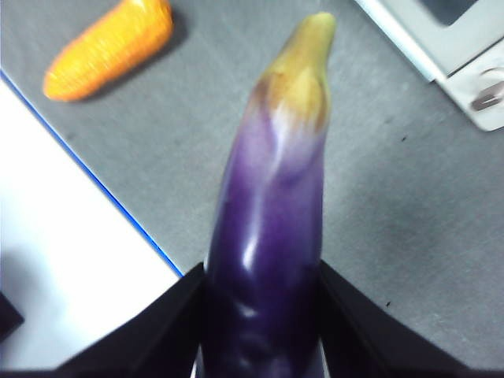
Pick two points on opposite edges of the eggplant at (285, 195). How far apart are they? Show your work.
Actual span: about 2.7 cm
Edges: (220, 192), (322, 197)
Span in the image = sqrt((322 - 220)^2 + (197 - 192)^2) = 102 px
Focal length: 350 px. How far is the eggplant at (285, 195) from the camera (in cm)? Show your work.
Distance from the camera = focal length * actual span / span in the image = 350 * 2.7 / 102 = 9.3 cm
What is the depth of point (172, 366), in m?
0.084
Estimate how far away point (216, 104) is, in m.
0.359
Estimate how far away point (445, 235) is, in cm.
35.7
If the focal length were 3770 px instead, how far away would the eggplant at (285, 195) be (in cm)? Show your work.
Distance from the camera = focal length * actual span / span in the image = 3770 * 2.7 / 102 = 99.8 cm
